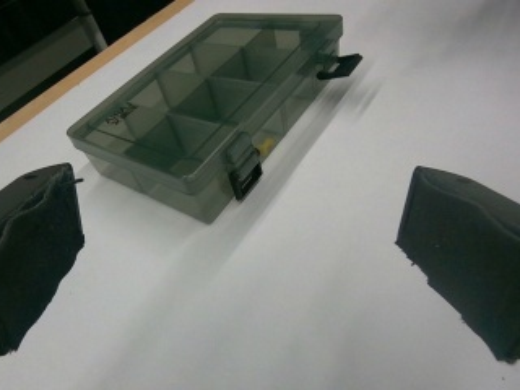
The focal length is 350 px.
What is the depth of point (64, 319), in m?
0.208
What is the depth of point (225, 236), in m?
0.219
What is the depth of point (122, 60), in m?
0.451
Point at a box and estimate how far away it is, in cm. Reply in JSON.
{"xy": [179, 137], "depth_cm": 25.8}
